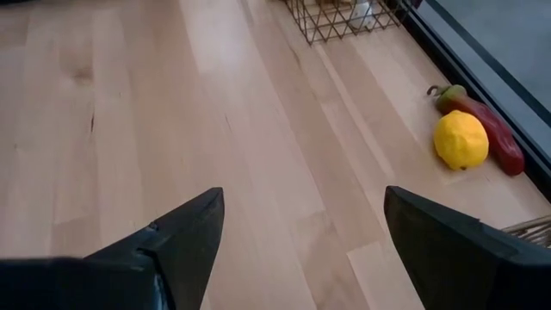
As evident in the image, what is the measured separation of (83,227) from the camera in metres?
0.288

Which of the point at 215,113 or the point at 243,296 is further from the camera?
the point at 215,113

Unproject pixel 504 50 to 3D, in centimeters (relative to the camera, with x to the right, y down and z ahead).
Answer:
(135.3, -61.5, 163.5)

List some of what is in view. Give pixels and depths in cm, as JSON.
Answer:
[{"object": "loose pepper", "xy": [505, 146], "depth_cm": 31.7}]

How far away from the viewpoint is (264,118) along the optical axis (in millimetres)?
357

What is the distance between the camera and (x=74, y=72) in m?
0.391

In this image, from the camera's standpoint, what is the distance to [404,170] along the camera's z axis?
0.324 meters

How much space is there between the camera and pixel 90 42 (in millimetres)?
419

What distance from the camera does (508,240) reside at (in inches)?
2.51

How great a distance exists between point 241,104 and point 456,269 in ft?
1.067

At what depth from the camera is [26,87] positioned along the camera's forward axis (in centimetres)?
37.7

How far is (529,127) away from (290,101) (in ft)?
0.965

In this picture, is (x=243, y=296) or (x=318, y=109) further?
(x=318, y=109)

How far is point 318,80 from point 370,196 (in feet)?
0.575

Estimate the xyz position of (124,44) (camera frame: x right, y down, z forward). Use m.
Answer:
(-0.227, -0.166, 0.419)

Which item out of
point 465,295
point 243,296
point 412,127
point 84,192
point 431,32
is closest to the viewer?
point 465,295

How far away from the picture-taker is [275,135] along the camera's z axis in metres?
0.345

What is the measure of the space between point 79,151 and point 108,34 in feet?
0.677
